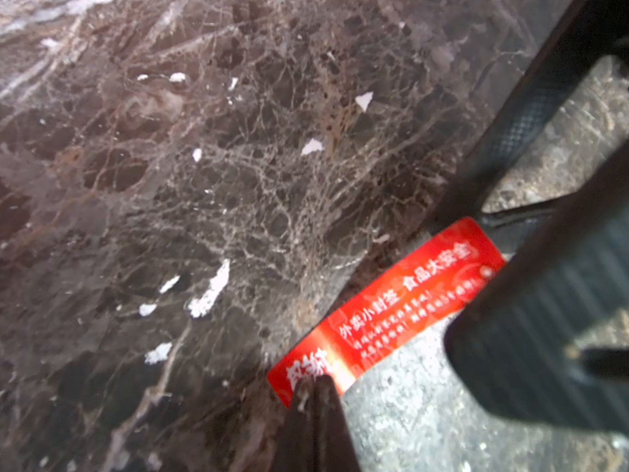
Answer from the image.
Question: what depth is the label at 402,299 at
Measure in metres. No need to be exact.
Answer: Approx. 0.10m

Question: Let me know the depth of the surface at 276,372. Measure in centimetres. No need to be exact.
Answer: Approx. 10cm

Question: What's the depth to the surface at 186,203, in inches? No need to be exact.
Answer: Approx. 4in

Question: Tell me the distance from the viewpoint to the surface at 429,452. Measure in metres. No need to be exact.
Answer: Approx. 0.10m

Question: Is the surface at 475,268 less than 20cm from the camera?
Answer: Yes

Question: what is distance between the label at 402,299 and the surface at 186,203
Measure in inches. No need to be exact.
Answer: Approx. 3in

